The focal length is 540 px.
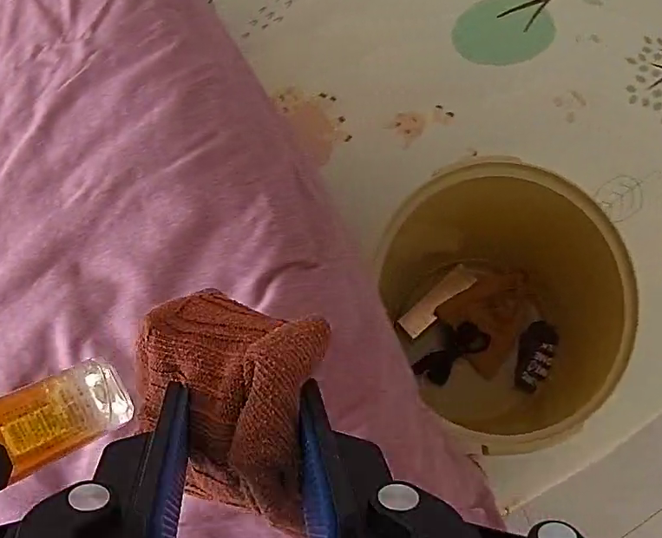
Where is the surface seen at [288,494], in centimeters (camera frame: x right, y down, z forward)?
(-0.9, 5.3, 11.8)

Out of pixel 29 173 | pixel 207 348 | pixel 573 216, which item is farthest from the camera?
pixel 573 216

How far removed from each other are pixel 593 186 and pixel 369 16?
51.5 centimetres

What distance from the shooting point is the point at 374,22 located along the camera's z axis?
3.070ft

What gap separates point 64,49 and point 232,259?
24.6 cm

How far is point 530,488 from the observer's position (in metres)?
0.700

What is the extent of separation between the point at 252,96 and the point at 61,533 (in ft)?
1.138

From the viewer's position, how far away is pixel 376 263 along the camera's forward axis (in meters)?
0.528

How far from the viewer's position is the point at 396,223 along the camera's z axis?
539 millimetres

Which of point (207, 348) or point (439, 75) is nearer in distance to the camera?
point (207, 348)

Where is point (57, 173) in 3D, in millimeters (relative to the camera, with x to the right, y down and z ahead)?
(-189, -68, 333)

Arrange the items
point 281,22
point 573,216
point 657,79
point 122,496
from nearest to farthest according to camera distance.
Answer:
point 122,496, point 573,216, point 657,79, point 281,22

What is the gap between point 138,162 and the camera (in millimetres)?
322

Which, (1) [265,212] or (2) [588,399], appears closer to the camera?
(1) [265,212]

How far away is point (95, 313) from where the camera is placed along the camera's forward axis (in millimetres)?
294

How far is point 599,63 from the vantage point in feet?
2.739

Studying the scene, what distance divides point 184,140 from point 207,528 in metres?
0.233

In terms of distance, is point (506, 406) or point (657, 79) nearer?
point (506, 406)

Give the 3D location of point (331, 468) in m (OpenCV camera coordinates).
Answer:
(0.001, 0.034, 0.088)

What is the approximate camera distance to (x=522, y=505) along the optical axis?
696 millimetres

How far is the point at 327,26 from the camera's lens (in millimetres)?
951

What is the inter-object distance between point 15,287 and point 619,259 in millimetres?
544

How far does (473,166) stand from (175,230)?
0.347 meters
